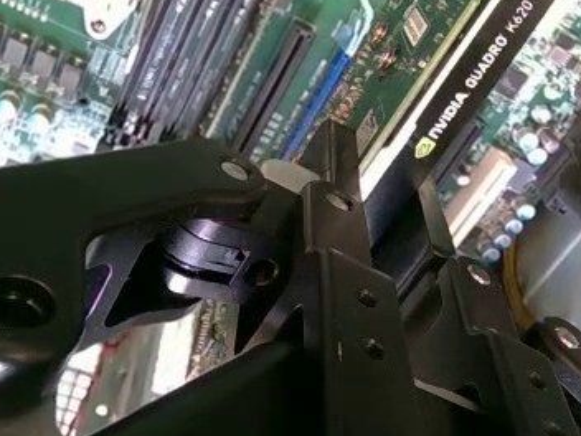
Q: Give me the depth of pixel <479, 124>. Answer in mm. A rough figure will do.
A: Around 271mm.
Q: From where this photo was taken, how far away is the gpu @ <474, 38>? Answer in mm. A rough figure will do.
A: Around 122mm.
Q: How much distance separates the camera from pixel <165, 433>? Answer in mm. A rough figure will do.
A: Around 67mm.
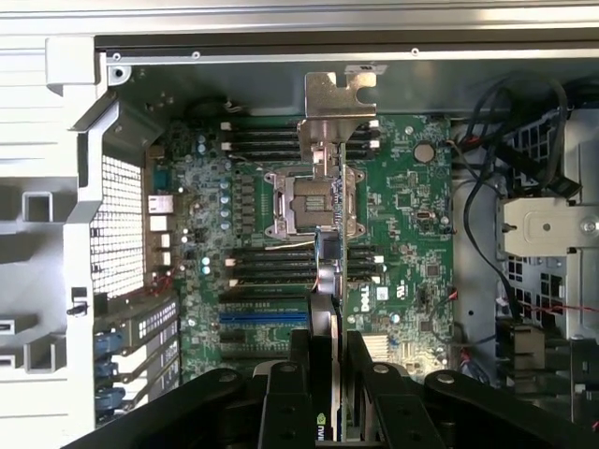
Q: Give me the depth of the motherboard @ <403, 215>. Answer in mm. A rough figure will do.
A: Around 381mm.
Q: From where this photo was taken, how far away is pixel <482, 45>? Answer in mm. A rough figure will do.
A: Around 232mm.
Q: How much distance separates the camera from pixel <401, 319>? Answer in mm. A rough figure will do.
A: Around 383mm.
